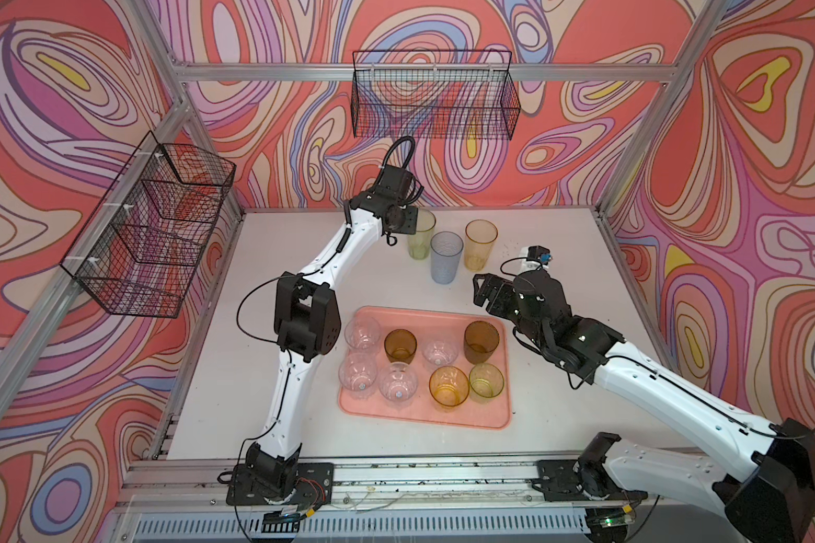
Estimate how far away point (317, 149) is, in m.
1.10
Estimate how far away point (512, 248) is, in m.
1.14
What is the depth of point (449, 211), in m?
1.27
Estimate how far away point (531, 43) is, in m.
0.89
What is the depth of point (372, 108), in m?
1.01
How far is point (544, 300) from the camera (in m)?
0.56
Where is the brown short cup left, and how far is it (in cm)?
(400, 343), 87.2 cm
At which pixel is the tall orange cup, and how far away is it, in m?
(480, 234), 0.989 m
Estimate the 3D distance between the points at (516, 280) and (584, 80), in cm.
65.3
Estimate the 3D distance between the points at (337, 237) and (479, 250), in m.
0.47
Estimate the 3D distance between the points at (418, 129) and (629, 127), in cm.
58.2
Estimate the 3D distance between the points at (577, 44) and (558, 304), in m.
0.67
